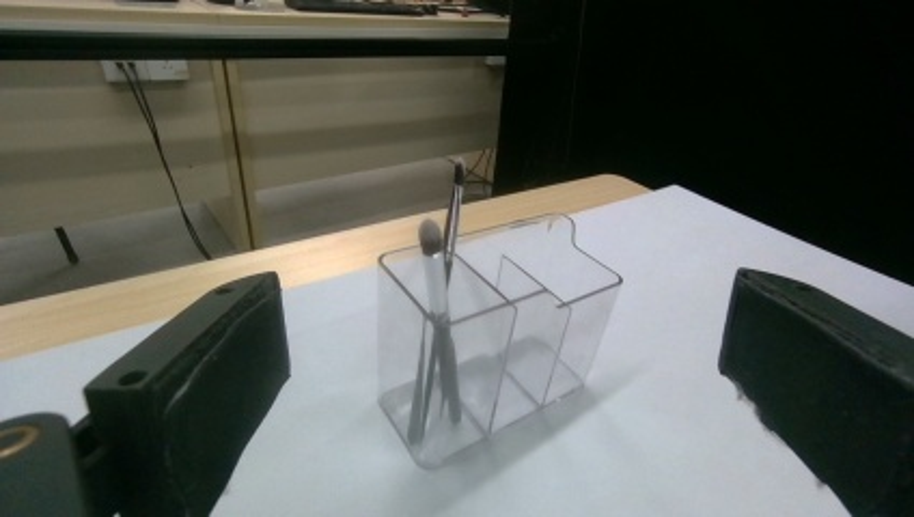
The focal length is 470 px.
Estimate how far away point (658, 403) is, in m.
0.302
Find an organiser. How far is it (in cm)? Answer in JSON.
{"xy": [507, 332], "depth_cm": 22.0}
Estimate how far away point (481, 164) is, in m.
2.221
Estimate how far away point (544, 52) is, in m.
1.331
